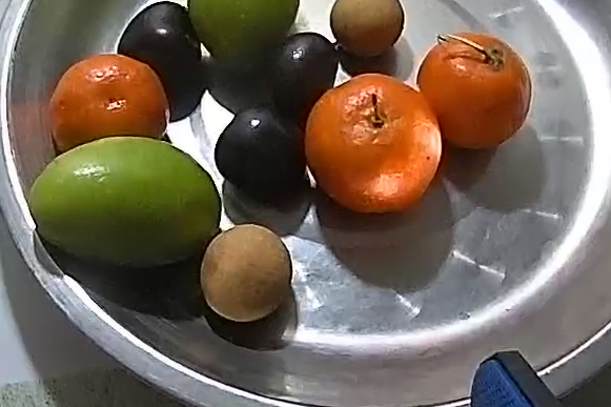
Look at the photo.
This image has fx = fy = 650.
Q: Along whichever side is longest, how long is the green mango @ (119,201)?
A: Taking its longest dimension, the green mango @ (119,201) measures about 5 cm.
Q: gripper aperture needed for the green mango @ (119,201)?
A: The breadth of the green mango @ (119,201) is about 3 cm.
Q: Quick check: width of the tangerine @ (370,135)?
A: The tangerine @ (370,135) measures 4 cm across.
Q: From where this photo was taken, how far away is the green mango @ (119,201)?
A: From the lens, the green mango @ (119,201) is about 16 cm away.
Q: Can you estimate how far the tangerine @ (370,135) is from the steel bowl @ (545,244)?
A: The 3D distance between the steel bowl @ (545,244) and the tangerine @ (370,135) comes to 7 cm.
